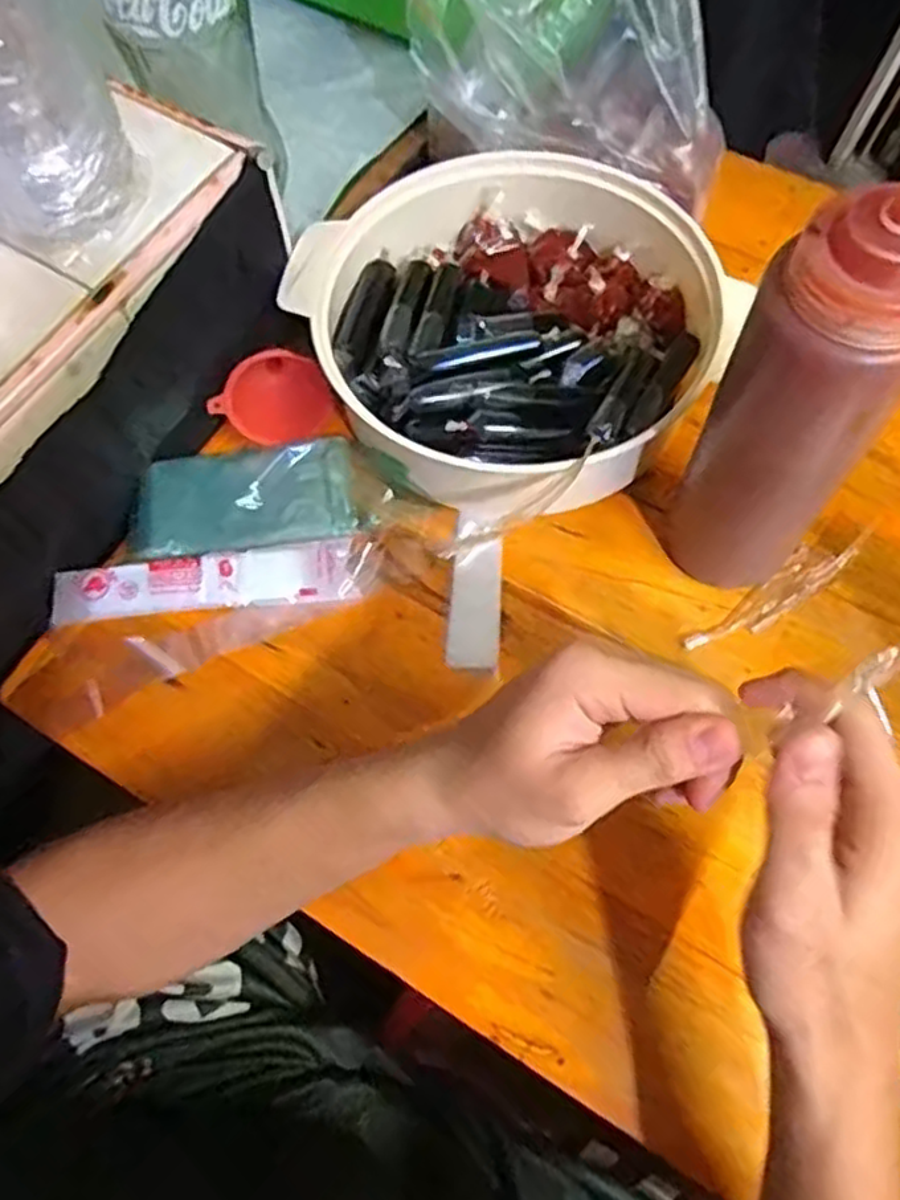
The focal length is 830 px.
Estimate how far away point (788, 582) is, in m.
0.46
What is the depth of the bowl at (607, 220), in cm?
50.9
